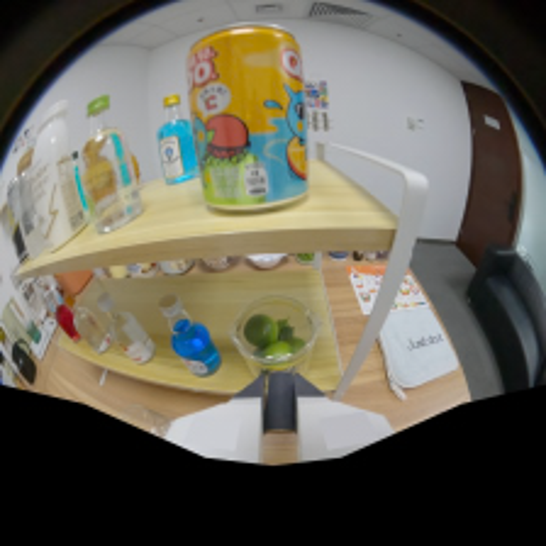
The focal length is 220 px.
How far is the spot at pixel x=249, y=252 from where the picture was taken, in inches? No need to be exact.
approx. 3 in

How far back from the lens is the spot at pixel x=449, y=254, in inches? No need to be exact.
approx. 73 in

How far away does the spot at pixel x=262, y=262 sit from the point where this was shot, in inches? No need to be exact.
approx. 23 in

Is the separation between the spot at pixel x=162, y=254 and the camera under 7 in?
yes

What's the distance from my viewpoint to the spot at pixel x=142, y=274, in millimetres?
approx. 583 mm

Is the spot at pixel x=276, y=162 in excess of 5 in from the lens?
no

